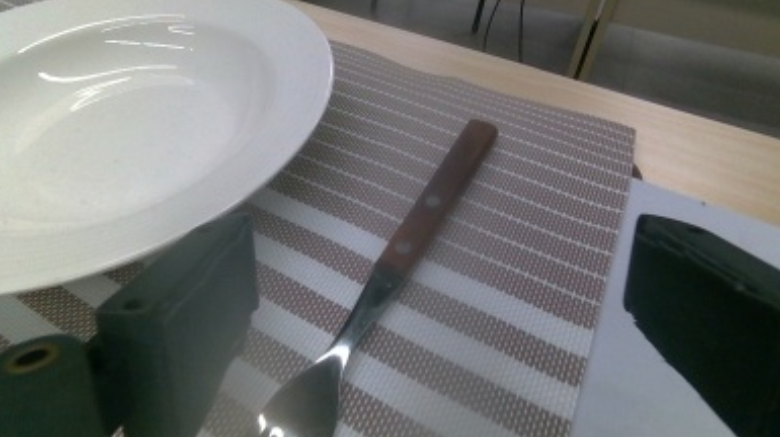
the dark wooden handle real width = 1.4 cm
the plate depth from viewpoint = 24.3 cm
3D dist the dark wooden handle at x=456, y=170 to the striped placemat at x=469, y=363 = 8.4 cm
